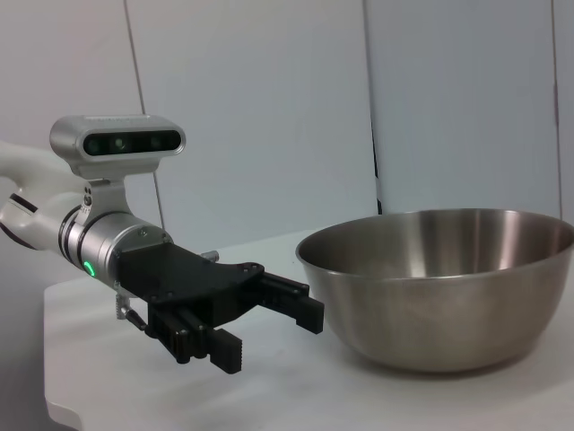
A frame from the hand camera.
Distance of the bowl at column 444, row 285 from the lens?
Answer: Approximately 0.356 m
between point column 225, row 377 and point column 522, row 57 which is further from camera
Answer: Point column 522, row 57
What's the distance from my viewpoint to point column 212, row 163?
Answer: Approximately 0.879 m
